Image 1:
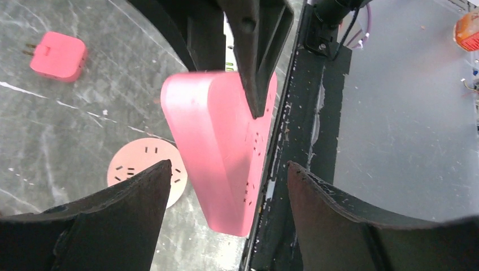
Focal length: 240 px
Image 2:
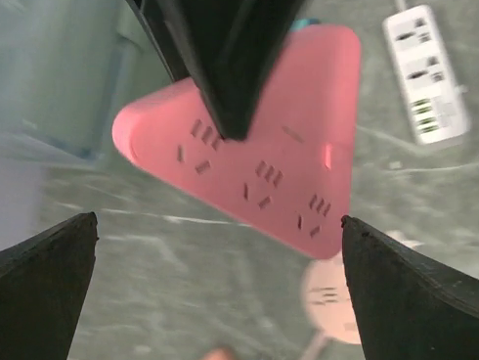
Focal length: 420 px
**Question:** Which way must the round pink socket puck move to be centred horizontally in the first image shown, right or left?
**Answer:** right

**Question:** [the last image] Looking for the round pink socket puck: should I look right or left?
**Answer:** right

